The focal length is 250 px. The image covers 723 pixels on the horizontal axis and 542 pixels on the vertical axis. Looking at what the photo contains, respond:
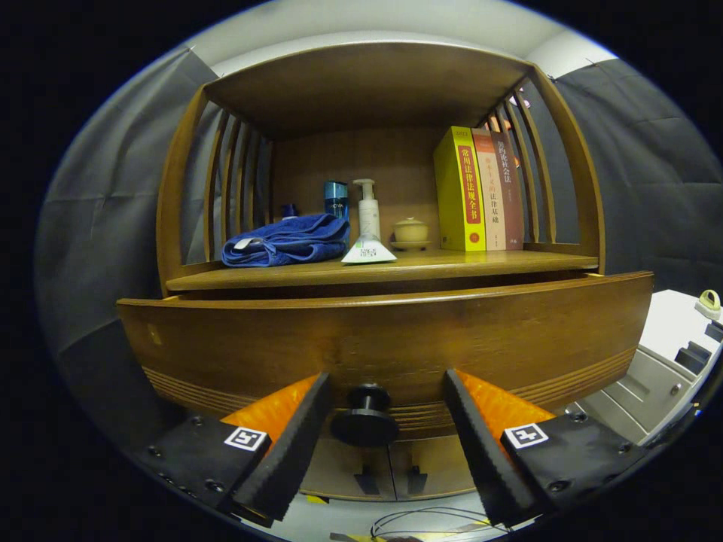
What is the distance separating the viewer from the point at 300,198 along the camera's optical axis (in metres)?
0.579

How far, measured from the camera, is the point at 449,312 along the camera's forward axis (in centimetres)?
13.8

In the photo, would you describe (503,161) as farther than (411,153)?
No

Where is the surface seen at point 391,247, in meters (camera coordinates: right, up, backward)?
(0.066, 0.062, -0.553)

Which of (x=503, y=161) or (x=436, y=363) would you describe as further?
(x=503, y=161)

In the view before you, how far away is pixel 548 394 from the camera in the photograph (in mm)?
134

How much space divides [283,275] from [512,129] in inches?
19.67

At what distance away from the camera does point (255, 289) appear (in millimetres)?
238

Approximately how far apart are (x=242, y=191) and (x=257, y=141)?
176 millimetres

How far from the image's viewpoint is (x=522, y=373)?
138 millimetres

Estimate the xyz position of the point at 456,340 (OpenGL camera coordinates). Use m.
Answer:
(0.058, -0.050, -0.140)

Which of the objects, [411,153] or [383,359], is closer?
[383,359]

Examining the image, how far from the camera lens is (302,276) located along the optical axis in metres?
0.223

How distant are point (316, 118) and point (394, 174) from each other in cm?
25.4

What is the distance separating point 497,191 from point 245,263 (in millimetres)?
444

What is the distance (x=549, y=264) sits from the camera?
0.196 m

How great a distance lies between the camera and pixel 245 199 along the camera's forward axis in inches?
18.95

